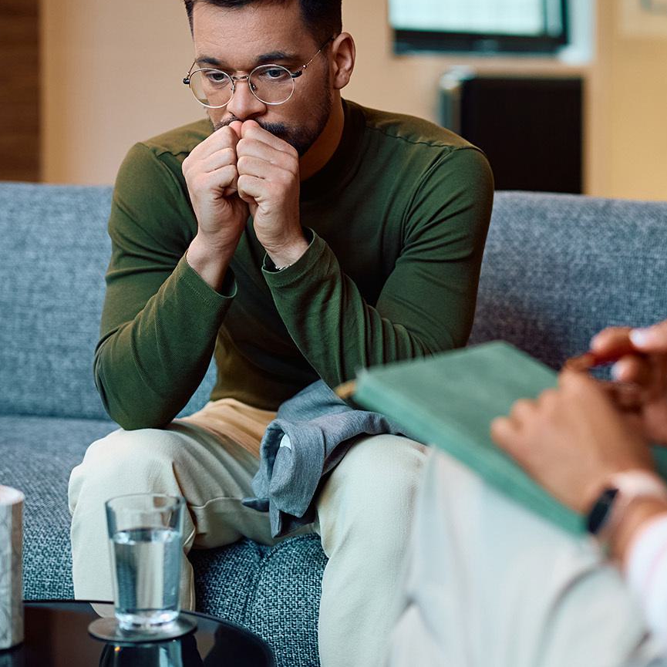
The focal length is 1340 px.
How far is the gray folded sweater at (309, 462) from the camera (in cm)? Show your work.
Edges: (271, 536), (389, 423)
Physical size ≈ 18.6 cm
Size in pixels = √((389 - 271)² + (536 - 423)²) = 163 px
Depth = focal length · physical size / size in pixels = 1340 · 18.6 / 163 = 152.9 cm
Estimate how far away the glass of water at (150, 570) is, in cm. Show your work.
Edges: (144, 493), (150, 629)
Physical size ≈ 11.7 cm
Size in pixels = √((150 - 144)² + (629 - 493)²) = 136 px
Depth = focal length · physical size / size in pixels = 1340 · 11.7 / 136 = 115.3 cm
